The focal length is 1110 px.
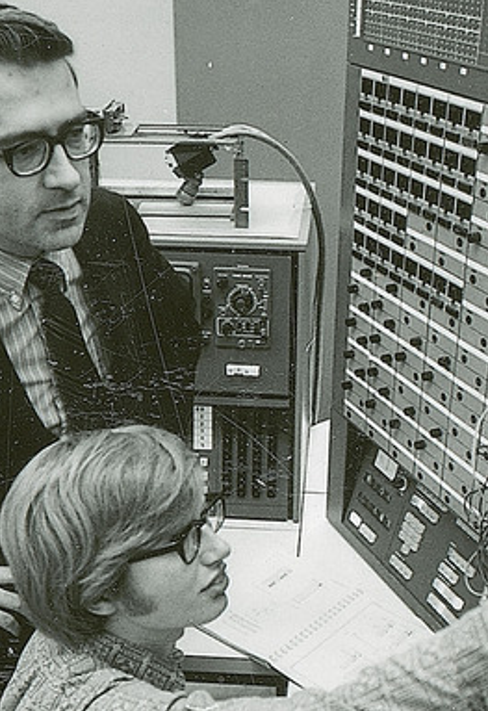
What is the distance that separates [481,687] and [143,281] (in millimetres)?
708

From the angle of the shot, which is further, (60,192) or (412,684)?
(60,192)

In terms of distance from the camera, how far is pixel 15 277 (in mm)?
1270

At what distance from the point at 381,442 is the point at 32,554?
0.72 meters

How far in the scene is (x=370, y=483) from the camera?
5.70 ft

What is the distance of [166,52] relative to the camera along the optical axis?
147 cm

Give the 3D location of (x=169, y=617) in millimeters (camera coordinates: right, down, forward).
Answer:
(-77, 272, 1140)

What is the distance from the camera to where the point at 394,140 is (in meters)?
1.58

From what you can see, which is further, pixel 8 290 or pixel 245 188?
pixel 245 188

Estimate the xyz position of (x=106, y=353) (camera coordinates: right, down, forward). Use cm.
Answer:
(-16, 0, 128)

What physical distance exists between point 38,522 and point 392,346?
27.3 inches

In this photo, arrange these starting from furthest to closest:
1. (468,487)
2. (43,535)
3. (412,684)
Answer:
(468,487) → (43,535) → (412,684)

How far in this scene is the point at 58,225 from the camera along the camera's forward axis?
1270 millimetres

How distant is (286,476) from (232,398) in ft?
0.60

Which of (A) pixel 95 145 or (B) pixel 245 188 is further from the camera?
(B) pixel 245 188

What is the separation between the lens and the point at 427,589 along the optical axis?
5.07ft

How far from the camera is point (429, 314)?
1548 millimetres

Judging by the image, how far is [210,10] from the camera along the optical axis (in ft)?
4.86

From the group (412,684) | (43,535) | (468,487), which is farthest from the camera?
(468,487)

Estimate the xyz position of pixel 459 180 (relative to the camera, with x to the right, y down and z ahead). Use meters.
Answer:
(0.28, -0.22, 1.44)

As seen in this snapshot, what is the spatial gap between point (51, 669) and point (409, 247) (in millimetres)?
787

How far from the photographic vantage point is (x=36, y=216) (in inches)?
49.3

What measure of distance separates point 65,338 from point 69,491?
21 cm
